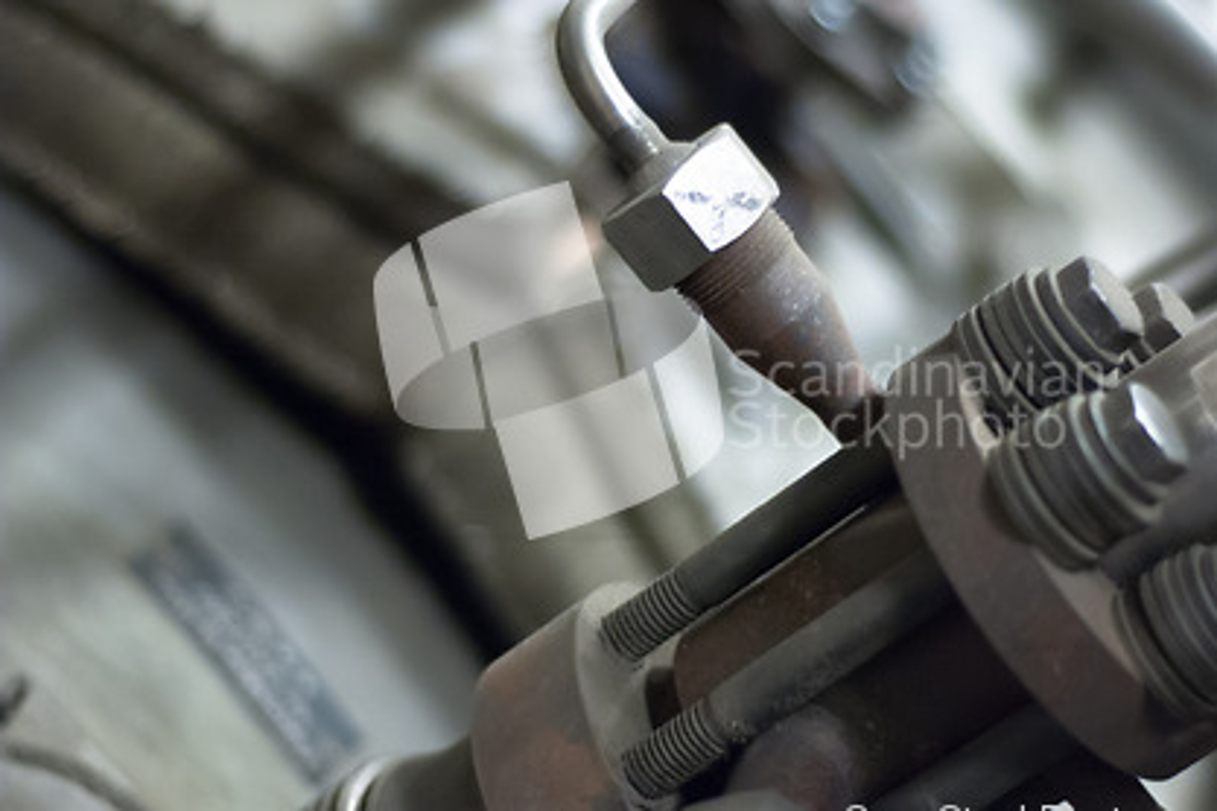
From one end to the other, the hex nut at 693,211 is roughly 3.1 cm.
